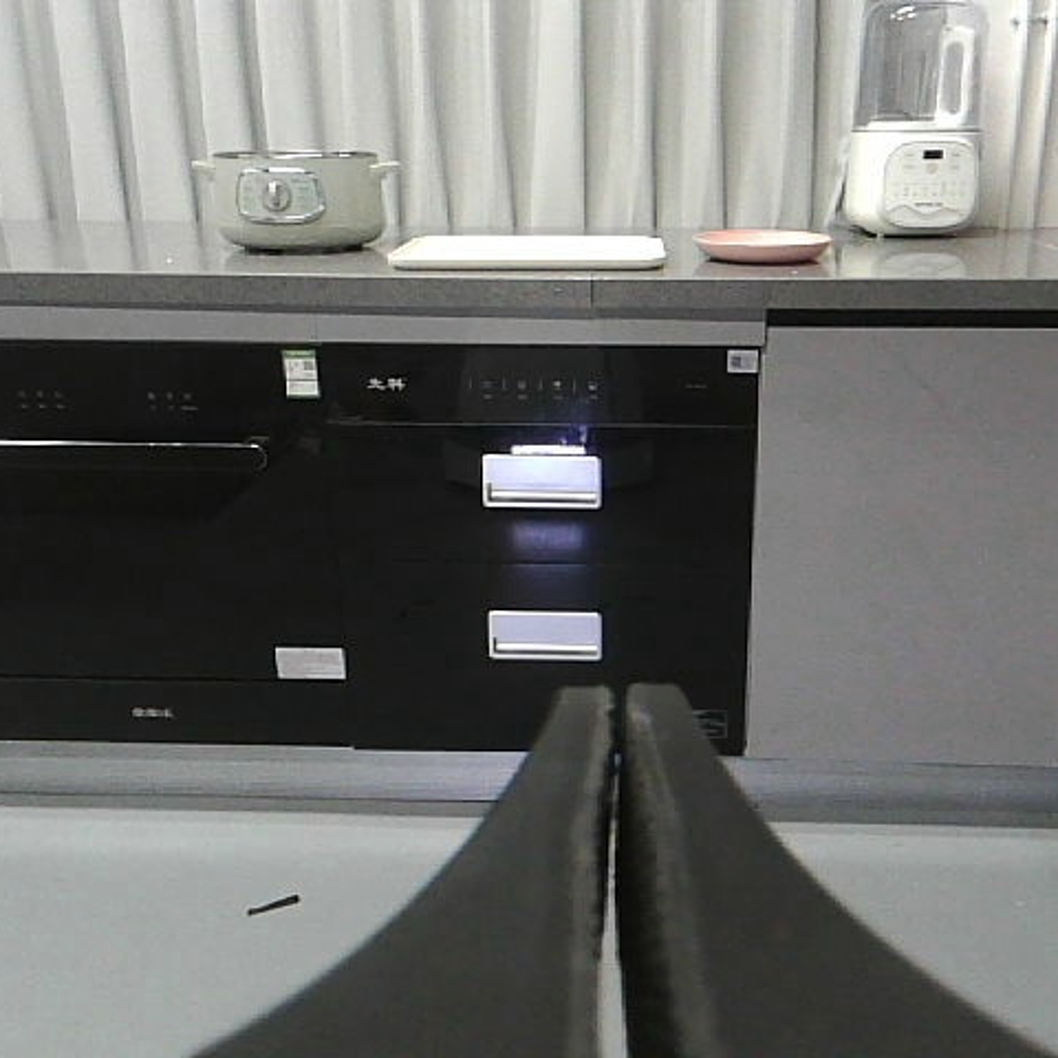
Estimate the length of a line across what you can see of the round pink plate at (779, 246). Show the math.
Actual span ≈ 16.8 cm
Opposite edges: (702, 246), (825, 246)
Span in the image = 825 - 702 = 123 px
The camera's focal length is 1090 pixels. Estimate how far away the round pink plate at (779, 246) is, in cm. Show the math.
Depth = focal length * actual span / span in the image = 1090 * 16.8 / 123 = 148.9 cm
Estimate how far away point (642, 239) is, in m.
1.693
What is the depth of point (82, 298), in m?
1.428
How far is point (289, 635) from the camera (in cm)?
158.9
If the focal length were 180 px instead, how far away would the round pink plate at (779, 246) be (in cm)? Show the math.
Depth = focal length * actual span / span in the image = 180 * 16.8 / 123 = 24.6 cm
